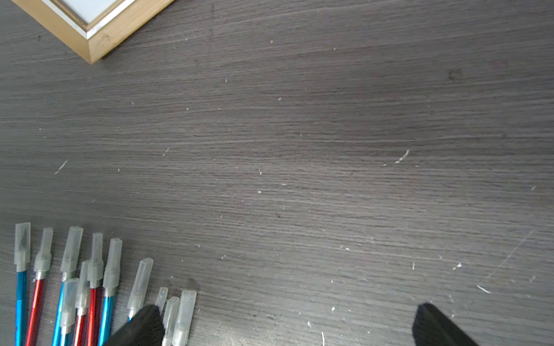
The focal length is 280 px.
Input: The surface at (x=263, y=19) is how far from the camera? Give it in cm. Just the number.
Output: 22.9
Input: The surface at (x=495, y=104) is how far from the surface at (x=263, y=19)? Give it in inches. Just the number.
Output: 7.2
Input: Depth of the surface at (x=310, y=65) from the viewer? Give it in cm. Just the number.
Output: 21.1
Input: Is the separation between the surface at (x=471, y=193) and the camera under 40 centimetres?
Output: yes
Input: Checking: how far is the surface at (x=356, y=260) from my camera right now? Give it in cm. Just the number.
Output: 19.4
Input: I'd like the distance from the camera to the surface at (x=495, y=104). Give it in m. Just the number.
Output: 0.164
